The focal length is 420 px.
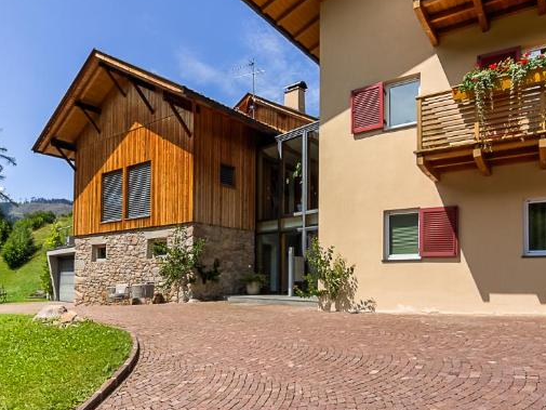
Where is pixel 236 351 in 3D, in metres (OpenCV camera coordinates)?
(-0.61, 2.55, 7.19)

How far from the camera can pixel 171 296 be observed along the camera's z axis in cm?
1658

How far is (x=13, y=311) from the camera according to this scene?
16.6 m

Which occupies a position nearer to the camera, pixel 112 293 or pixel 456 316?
pixel 456 316

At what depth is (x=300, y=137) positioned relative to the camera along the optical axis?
18.1 m

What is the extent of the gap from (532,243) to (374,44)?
6871 mm

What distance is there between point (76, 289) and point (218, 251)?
26.1 feet

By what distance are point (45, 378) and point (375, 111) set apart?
31.9 ft

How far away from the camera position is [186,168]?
16.9 meters

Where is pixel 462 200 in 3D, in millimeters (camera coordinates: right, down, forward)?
(4585, -75, 9968)

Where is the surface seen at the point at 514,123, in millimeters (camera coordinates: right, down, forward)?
(5004, -1645, 8609)

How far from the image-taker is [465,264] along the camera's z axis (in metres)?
9.72

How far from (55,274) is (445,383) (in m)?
23.3

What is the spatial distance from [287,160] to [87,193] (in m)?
9.77

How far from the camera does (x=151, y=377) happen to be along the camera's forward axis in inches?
243

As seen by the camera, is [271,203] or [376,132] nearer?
[376,132]

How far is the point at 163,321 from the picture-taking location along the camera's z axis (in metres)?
10.8

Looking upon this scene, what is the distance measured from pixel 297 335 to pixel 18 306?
1637cm

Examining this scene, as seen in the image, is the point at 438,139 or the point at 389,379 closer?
the point at 389,379

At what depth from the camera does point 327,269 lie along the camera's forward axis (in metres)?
11.8

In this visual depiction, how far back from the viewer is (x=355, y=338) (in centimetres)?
749

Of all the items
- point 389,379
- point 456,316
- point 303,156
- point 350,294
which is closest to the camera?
point 389,379

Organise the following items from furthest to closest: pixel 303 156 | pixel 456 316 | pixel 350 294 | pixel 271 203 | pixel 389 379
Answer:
1. pixel 271 203
2. pixel 303 156
3. pixel 350 294
4. pixel 456 316
5. pixel 389 379
